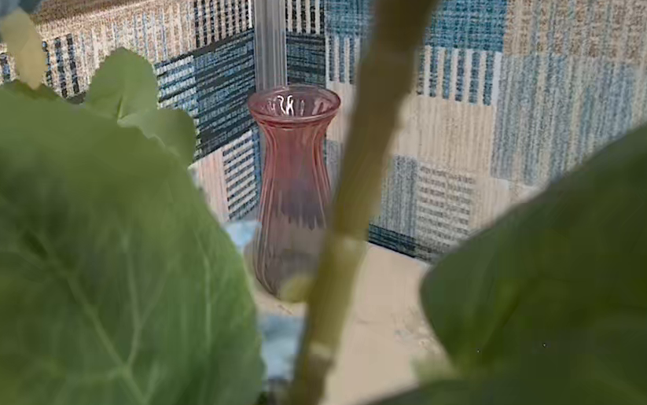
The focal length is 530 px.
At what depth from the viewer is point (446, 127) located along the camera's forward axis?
0.703 metres

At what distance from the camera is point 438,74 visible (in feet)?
2.223

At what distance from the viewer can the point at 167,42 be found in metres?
0.599

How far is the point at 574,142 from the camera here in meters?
0.644

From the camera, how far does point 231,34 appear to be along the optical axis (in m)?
0.702

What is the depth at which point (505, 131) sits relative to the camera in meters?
0.673

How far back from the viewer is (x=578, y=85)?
61.4 centimetres
